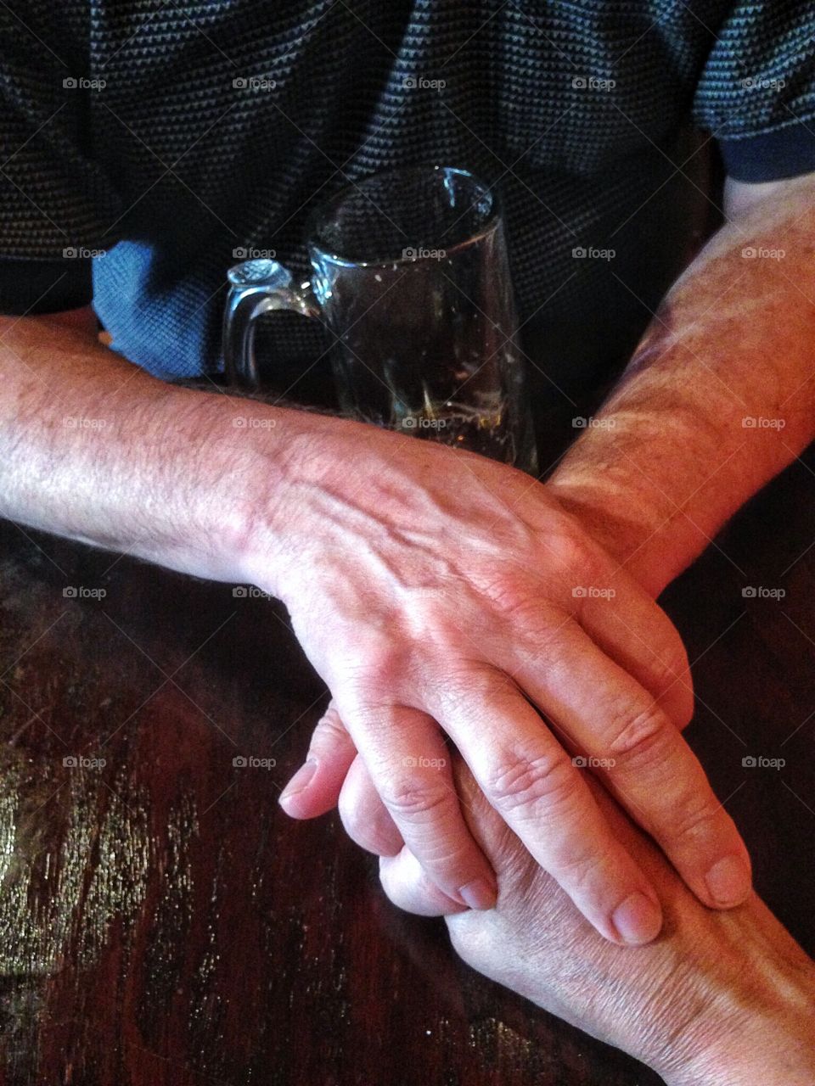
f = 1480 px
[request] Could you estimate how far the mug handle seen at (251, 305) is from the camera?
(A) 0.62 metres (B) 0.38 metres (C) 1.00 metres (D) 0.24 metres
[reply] A
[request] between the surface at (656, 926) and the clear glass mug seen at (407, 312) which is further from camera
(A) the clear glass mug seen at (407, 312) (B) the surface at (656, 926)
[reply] A
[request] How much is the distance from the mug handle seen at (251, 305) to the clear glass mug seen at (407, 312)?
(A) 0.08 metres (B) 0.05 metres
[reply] A
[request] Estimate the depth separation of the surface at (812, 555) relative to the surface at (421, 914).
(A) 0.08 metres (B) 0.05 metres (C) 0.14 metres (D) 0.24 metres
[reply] A
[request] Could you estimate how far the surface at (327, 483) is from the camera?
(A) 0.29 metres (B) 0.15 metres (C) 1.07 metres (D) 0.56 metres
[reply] D
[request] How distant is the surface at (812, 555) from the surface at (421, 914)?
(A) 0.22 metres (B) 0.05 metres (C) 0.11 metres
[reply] A
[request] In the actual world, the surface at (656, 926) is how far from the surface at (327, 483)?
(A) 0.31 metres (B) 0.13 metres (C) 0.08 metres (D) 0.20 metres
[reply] D
